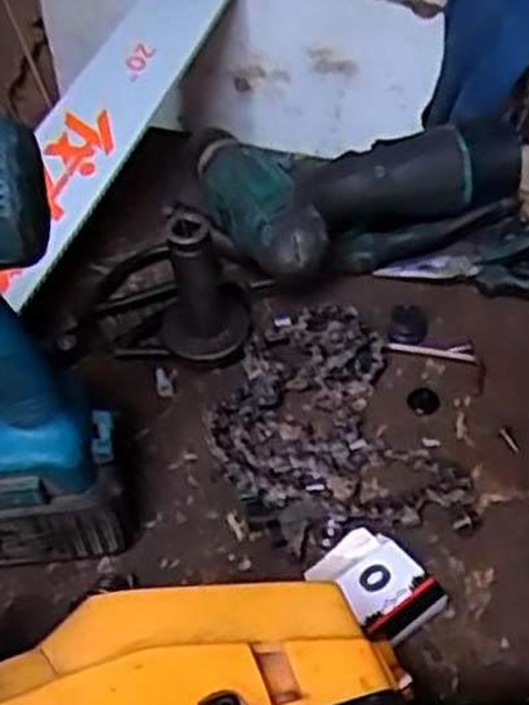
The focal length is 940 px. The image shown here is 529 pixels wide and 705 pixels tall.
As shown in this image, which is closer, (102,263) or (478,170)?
(478,170)

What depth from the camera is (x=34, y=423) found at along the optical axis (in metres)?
0.466

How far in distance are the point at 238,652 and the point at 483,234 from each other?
1.347 feet

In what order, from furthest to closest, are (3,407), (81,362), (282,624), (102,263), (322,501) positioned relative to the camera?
(102,263), (81,362), (322,501), (3,407), (282,624)

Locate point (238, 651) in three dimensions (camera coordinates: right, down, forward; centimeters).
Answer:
(-0.9, 10.7, 33.2)

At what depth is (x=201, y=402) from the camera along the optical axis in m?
0.586

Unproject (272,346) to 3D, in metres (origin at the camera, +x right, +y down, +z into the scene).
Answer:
(0.005, -0.003, 0.600)

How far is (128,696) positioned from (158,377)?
29.8cm

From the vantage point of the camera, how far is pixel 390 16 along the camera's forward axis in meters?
0.698

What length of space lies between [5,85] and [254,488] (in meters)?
0.716

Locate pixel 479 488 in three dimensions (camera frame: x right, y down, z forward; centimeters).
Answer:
(12.2, 7.7, 52.6)

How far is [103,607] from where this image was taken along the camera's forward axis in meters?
0.353

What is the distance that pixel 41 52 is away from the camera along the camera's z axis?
1.059 meters

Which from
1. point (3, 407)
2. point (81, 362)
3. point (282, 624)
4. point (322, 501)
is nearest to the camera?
point (282, 624)

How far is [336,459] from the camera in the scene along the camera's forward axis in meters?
0.542

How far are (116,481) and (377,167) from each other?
0.269 meters

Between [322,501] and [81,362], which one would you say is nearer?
[322,501]

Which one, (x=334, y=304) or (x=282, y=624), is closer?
(x=282, y=624)

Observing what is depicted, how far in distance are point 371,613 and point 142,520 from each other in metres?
0.145

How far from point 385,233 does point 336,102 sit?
0.517 feet

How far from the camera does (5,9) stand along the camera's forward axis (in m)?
1.053

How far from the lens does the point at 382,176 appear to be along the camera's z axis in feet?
2.018

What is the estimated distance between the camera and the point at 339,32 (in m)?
0.723
